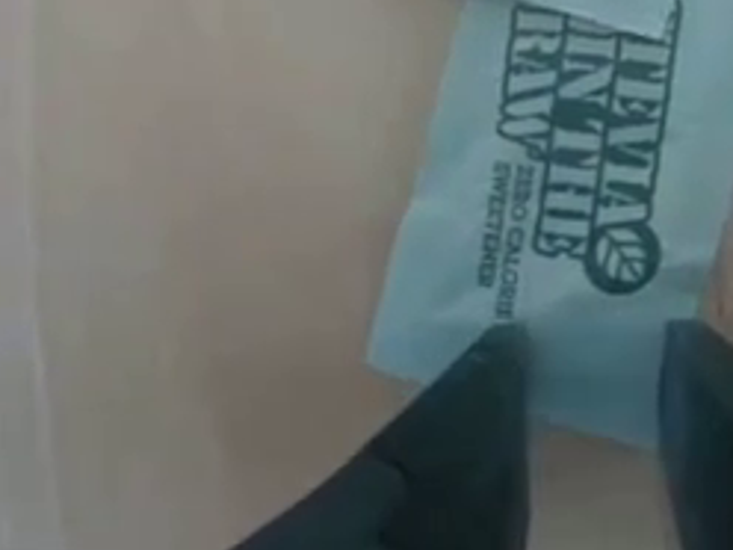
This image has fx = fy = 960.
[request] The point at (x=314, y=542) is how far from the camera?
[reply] 6.4 cm
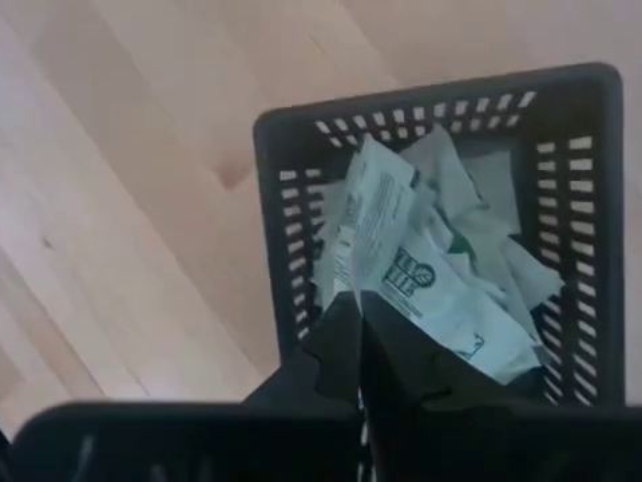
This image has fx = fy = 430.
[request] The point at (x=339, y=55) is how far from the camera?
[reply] 19.3 cm
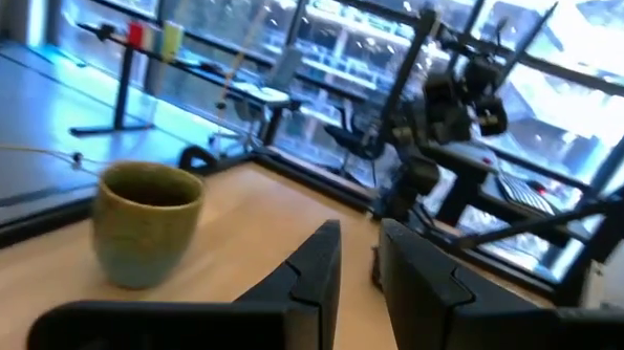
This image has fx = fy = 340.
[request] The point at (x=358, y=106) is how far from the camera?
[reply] 354.3 cm
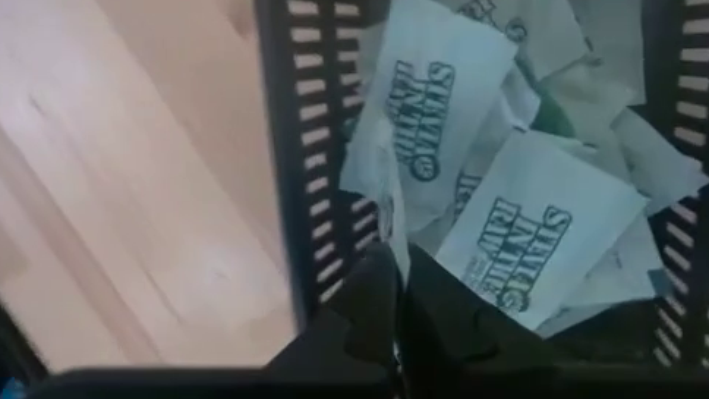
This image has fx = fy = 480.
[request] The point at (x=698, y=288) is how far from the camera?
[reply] 12.6 cm
